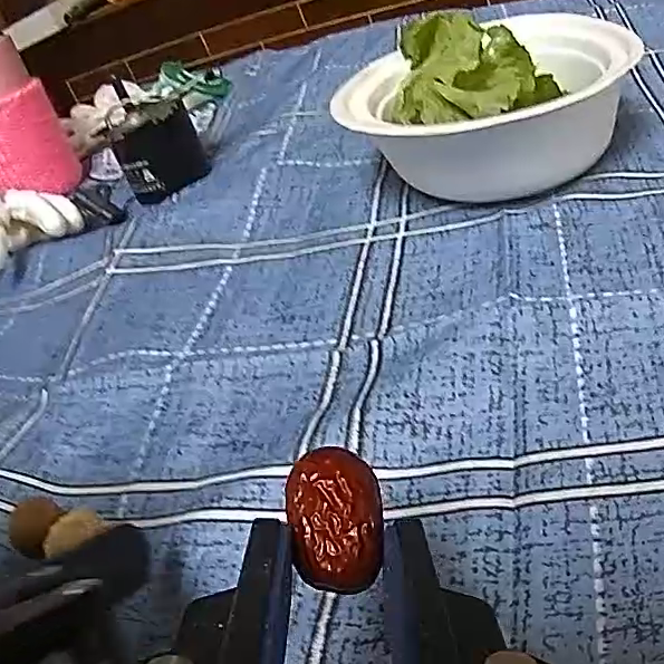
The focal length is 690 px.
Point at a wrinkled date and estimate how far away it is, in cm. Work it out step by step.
Location: (334, 493)
Opposite edges: (330, 447), (338, 591)
Span in the image = √((338 - 330)² + (591 - 447)²) = 144 px
True span ≈ 2.7 cm
Distance = focal length · true span / span in the image = 690 · 2.7 / 144 = 12.9 cm
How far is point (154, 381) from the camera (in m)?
0.27
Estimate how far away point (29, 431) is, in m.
0.28
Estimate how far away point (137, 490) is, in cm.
22.9
